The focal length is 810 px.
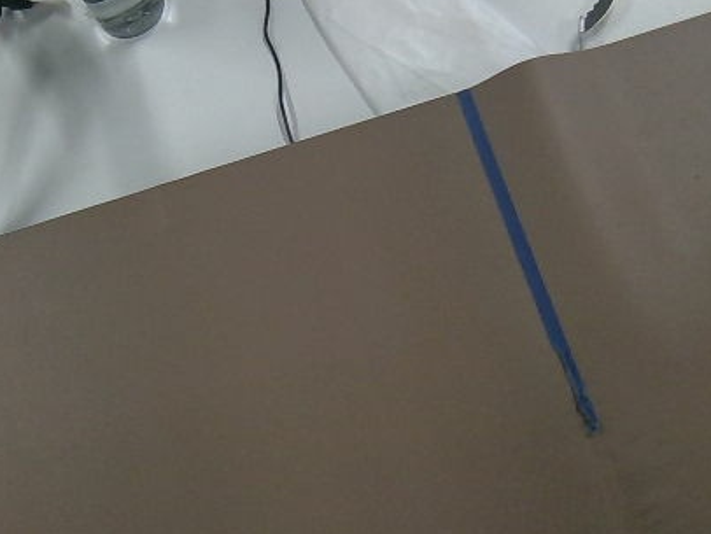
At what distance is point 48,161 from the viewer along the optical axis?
743 mm

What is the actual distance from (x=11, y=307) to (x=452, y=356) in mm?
317

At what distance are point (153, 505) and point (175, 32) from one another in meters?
0.460

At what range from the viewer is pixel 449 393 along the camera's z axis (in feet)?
1.663

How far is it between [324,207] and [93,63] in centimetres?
34.4

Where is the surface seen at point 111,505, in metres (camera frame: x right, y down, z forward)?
(-0.157, 0.153, 0.513)

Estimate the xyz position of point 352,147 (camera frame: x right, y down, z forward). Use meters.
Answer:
(-0.002, -0.084, 0.582)

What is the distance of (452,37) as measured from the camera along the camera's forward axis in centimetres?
71.2

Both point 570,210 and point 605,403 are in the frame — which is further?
point 570,210

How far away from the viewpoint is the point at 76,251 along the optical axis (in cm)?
58.7

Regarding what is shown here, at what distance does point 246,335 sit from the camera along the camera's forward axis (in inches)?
21.37

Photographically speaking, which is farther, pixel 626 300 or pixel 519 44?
pixel 519 44

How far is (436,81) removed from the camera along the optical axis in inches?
27.39

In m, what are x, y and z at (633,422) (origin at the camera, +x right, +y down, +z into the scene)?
(0.164, 0.092, 0.483)

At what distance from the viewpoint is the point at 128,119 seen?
2.450ft

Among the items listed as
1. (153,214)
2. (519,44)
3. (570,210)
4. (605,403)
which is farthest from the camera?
(519,44)

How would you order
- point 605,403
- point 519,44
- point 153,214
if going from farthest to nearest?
1. point 519,44
2. point 153,214
3. point 605,403

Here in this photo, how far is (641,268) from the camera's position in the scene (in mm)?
518

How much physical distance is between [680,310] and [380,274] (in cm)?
18.7

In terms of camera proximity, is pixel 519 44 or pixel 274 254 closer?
pixel 274 254

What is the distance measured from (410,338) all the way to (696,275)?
18.0 centimetres

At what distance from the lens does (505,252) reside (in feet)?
1.758
